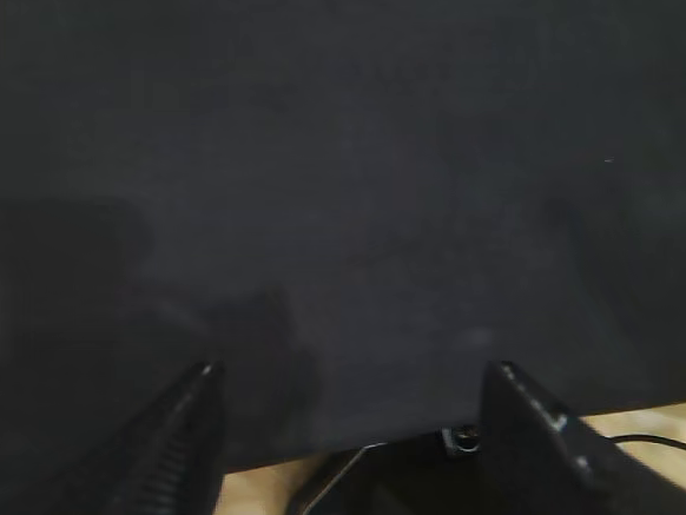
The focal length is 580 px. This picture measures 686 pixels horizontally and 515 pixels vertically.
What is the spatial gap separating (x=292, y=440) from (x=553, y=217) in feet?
0.530

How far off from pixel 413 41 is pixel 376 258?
0.120m

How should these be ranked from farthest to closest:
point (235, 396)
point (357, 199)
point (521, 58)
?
point (521, 58)
point (357, 199)
point (235, 396)

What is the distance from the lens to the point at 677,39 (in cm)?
32.4

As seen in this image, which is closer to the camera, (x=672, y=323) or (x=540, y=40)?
(x=672, y=323)

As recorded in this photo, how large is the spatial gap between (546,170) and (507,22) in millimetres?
86

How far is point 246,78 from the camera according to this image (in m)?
0.283

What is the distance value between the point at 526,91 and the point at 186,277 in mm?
195

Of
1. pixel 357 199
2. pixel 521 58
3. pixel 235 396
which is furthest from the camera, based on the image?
pixel 521 58

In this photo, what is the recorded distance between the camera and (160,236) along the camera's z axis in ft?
0.842

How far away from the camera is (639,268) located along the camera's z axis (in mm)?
283

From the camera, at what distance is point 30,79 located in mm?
268

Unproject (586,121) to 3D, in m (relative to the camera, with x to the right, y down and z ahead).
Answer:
(0.126, -0.070, 0.302)

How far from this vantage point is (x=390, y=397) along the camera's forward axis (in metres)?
0.251

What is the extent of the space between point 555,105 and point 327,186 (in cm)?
13.0

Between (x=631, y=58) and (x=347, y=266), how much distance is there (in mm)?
198

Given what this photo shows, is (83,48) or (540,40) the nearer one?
(83,48)

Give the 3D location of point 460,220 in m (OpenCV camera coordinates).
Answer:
(0.056, -0.018, 0.277)

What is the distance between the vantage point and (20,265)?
24.5 centimetres

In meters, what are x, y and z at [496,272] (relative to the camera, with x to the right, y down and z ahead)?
(0.072, 0.007, 0.273)

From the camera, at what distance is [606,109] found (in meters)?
0.305

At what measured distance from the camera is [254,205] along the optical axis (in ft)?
0.872

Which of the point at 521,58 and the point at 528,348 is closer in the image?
the point at 528,348
